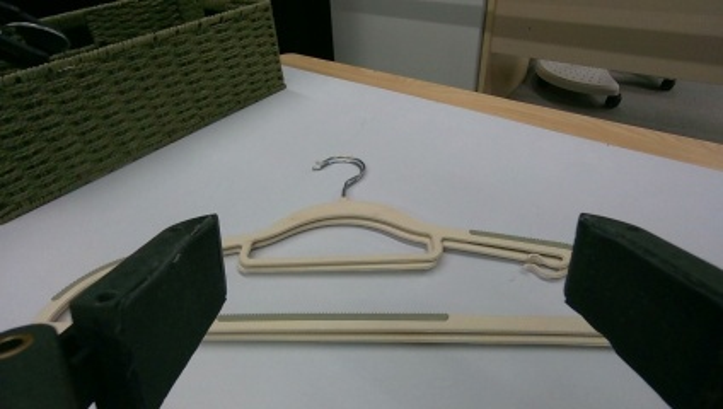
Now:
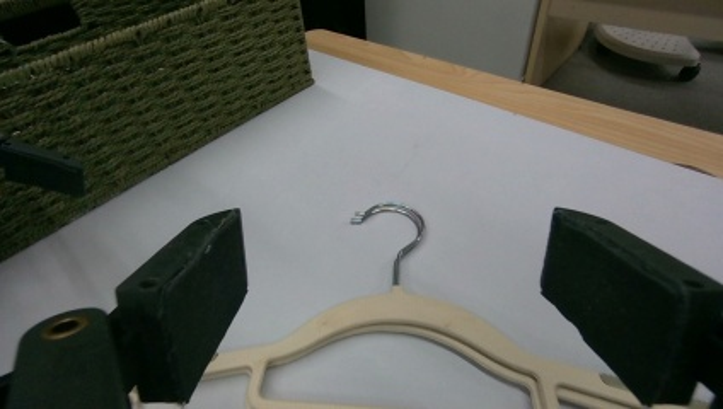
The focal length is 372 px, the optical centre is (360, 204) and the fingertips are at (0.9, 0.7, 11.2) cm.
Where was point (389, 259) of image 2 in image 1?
[340, 187]
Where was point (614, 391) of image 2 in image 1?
[476, 237]
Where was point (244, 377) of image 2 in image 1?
[236, 253]
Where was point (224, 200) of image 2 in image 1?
[216, 161]
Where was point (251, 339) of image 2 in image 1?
[240, 235]
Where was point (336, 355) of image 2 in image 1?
[301, 238]
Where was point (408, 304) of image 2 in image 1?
[350, 205]
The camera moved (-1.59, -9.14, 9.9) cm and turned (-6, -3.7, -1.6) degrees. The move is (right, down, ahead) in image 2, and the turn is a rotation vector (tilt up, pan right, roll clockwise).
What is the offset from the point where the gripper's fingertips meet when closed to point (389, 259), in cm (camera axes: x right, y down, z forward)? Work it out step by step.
Match in image 1: (340, 187)
Lens distortion: small
Without the rotation = (340, 187) rotated by (6, 3.7, 1.6) degrees = (365, 147)
Disparity in y = 147 - 259 = -112 px
Pixels from centre = 147 - 204 = -57 px
Depth = (focal length · move down - pixels from centre · move ahead) / disparity = (372 · (-9.14) - (-57) · 9.9) / (-112) = (-3400.08 - (-564.3)) / (-112) = -2835.78 / (-112) = 25.3 cm
Right of the camera = (x - centre x) · depth / focal length = (389 - 360) · 25.3 / 372 = 2.0 cm
Down from the camera = (y - centre y) · depth / focal length = (259 - 204) · 25.3 / 372 = 3.7 cm
From the fingertips = (right, down, depth) - fingertips = (2.0, 3.7, 25.3) - (0.9, 0.7, 11.2) = (1.1, 3.0, 14.1) cm
Between the fingers? no
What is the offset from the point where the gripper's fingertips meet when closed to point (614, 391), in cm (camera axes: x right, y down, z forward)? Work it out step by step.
Match in image 1: (476, 237)
Lens distortion: small
Without the rotation = (476, 237) rotated by (6, 3.7, 1.6) degrees = (502, 202)
Disparity in y = 202 - 391 = -189 px
Pixels from centre = 202 - 204 = -2 px
Depth = (focal length · move down - pixels from centre · move ahead) / disparity = (372 · (-9.14) - (-2) · 9.9) / (-189) = (-3400.08 - (-19.8)) / (-189) = -3380.28 / (-189) = 17.9 cm
Right of the camera ≈ 12.4 cm
Down from the camera ≈ 9.1 cm
From the fingertips = (right, down, depth) - fingertips = (12.4, 9.1, 17.9) - (0.9, 0.7, 11.2) = (11.5, 8.4, 6.7) cm
Between the fingers? no
